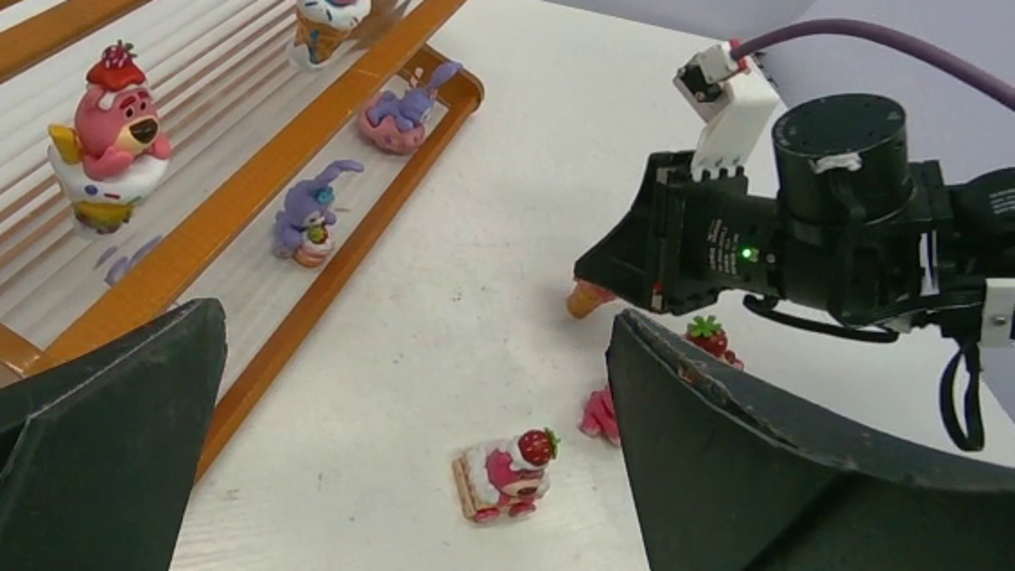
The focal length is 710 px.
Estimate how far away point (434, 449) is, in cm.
46.2
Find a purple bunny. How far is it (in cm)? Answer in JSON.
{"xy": [307, 205], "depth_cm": 47.2}
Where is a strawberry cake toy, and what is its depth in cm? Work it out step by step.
Location: (108, 160)
Opposite edges: (50, 164), (158, 120)
Size in pixels = √((158 - 50)² + (164 - 120)²) = 117 px
Physical size ≈ 4.1 cm
Distance = focal length × physical size / size in pixels = 710 × 4.1 / 117 = 24.9 cm
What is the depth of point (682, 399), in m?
0.10
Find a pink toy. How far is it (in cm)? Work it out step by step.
Location: (115, 115)
Opposite edges: (95, 67), (130, 167)
Size in pixels = √((130 - 95)² + (167 - 67)²) = 106 px
Physical size ≈ 3.6 cm
Distance = focal length × physical size / size in pixels = 710 × 3.6 / 106 = 24.1 cm
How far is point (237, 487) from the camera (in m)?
0.40
